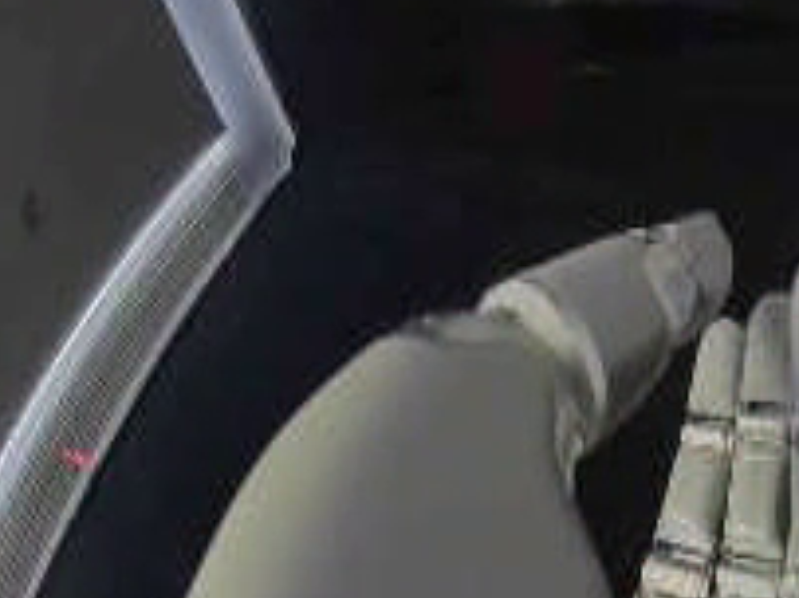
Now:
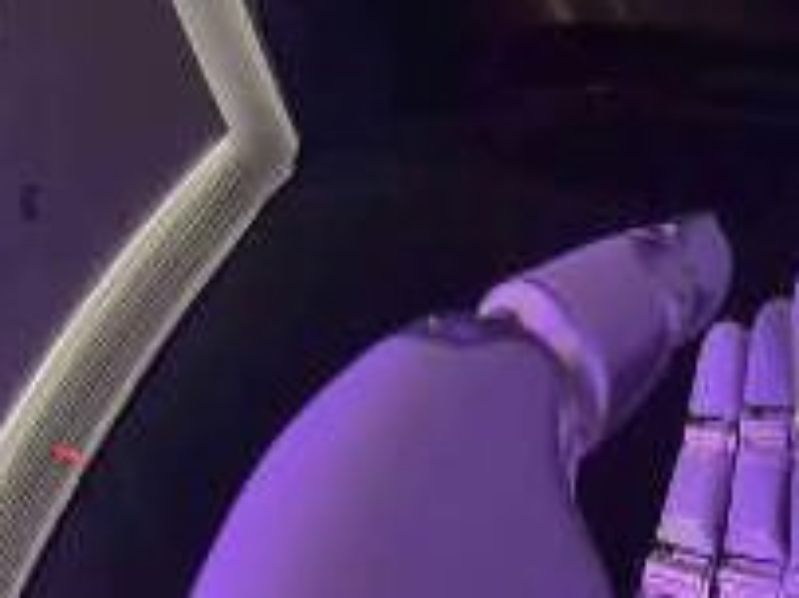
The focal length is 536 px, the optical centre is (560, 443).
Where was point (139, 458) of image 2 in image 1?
[146, 459]
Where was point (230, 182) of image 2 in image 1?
[227, 182]
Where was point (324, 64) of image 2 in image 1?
[318, 60]
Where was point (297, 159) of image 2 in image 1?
[294, 156]
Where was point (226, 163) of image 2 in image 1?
[223, 162]
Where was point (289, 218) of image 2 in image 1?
[288, 214]
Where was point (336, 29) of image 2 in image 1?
[329, 24]
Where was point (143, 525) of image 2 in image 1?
[152, 525]
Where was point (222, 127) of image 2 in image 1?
[219, 127]
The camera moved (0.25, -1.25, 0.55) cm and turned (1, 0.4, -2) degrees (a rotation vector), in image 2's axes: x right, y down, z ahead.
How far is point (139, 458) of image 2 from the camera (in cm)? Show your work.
Same point in image 1: (146, 459)
Lens distortion: too large to triangulate
Estimated depth ~ 99.6 cm
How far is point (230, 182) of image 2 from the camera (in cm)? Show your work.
Same point in image 1: (227, 182)
Lens distortion: too large to triangulate
Estimated depth ~ 128.4 cm
